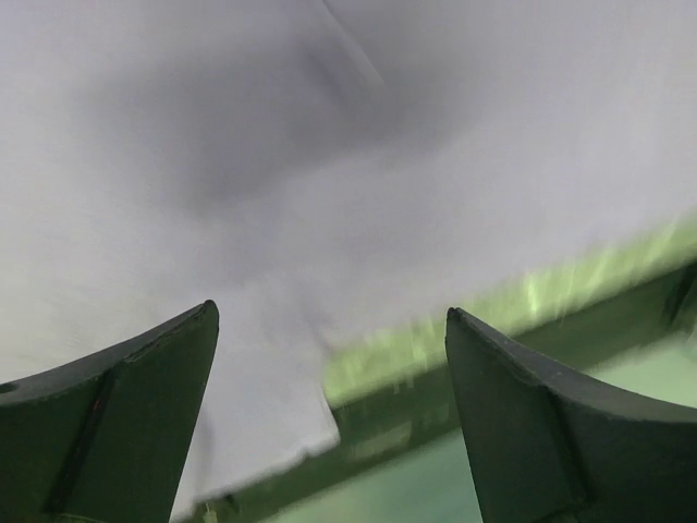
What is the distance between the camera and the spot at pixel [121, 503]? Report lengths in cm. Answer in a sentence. From where the picture was taken, the spot at pixel [121, 503] is about 8.8cm away.
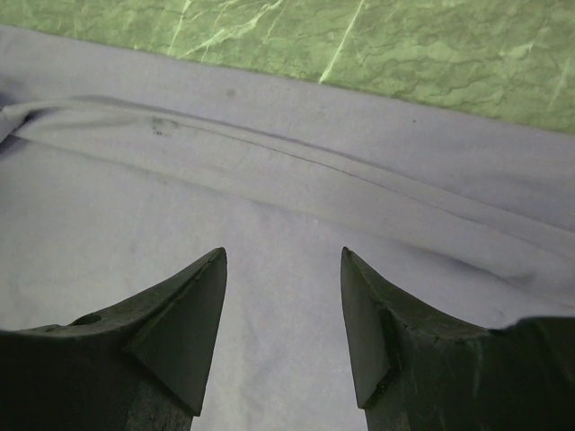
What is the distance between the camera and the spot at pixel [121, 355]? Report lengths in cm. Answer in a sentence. From where the picture was taken, the spot at pixel [121, 355] is about 6.2cm away.
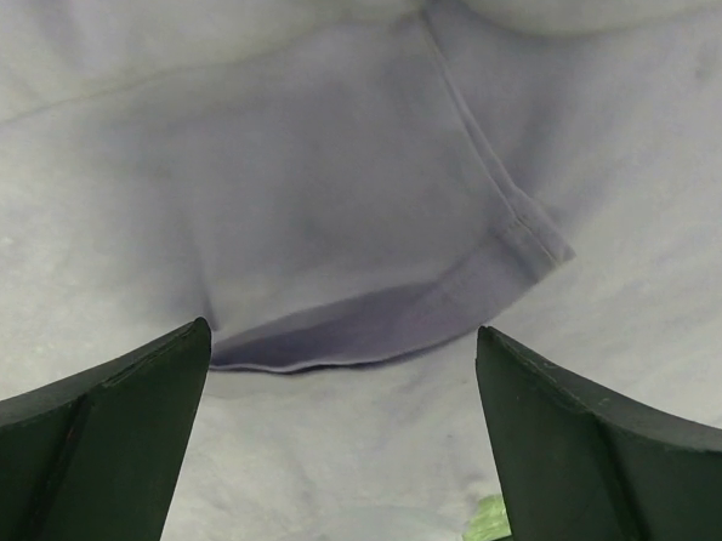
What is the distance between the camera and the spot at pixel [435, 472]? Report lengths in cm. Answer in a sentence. From where the picture was taken, the spot at pixel [435, 472] is about 23.3cm away.
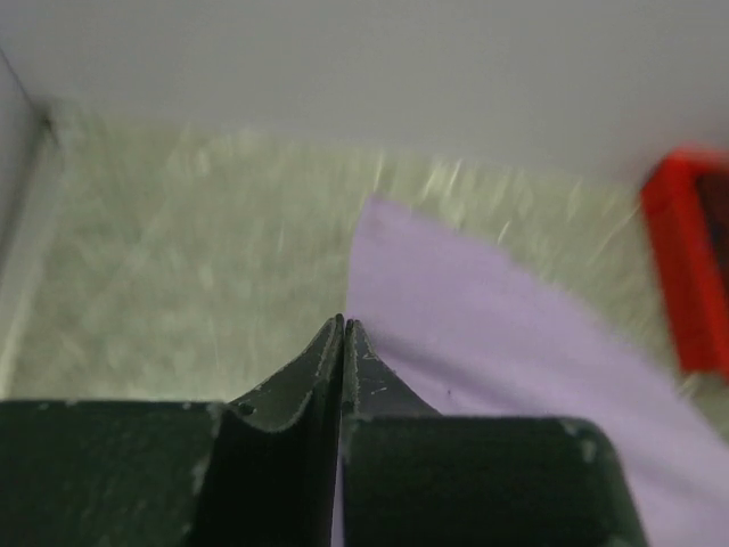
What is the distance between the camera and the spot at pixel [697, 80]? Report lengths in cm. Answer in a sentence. From where the picture was taken, the spot at pixel [697, 80] is about 46.4cm away.
